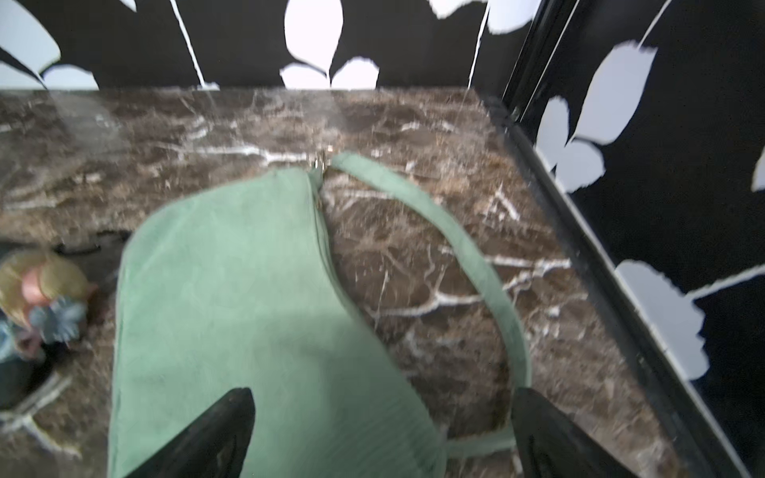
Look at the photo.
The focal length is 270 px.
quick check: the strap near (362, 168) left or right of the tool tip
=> Left.
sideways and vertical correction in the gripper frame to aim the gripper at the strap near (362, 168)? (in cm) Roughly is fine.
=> Left: 2 cm and up: 3 cm.
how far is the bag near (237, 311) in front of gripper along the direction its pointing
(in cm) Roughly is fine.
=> 8 cm.
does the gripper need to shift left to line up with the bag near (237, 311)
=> Yes.
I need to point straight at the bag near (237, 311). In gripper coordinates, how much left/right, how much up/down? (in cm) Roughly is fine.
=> Left: 10 cm and down: 3 cm.
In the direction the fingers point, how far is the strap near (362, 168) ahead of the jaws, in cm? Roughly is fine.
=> 23 cm.
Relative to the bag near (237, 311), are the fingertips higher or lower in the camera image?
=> Lower.
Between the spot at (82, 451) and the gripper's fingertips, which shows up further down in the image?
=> The spot at (82, 451).
